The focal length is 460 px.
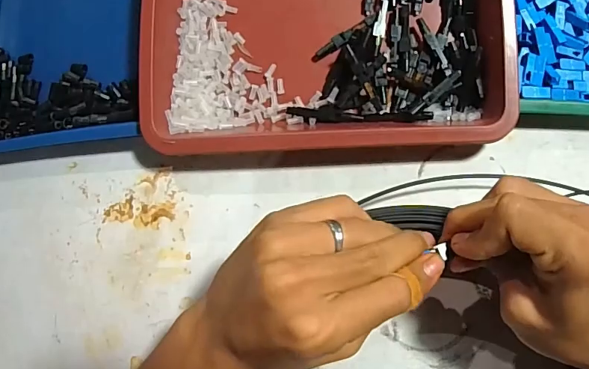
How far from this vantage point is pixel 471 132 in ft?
0.978

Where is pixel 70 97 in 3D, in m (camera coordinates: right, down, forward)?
(-0.203, -0.079, 0.374)

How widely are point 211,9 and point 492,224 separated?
0.273m

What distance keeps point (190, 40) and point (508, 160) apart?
0.863ft

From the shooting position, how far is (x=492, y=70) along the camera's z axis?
0.987 ft

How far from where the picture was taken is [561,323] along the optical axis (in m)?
0.183

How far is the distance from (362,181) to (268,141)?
73 millimetres

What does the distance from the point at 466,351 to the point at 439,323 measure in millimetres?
27

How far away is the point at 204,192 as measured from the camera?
343 millimetres

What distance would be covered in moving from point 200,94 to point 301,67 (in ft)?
0.261

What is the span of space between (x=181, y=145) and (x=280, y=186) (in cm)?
7.8

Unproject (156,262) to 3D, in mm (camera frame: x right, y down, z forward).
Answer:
(-104, 56, 331)

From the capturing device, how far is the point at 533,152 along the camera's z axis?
12.61 inches

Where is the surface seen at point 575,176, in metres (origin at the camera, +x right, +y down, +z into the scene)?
(0.214, -0.009, 0.306)

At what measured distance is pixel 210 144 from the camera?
12.75 inches

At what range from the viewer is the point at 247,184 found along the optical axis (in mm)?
340

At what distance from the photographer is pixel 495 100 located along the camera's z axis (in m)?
0.301

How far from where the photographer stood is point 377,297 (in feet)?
0.614
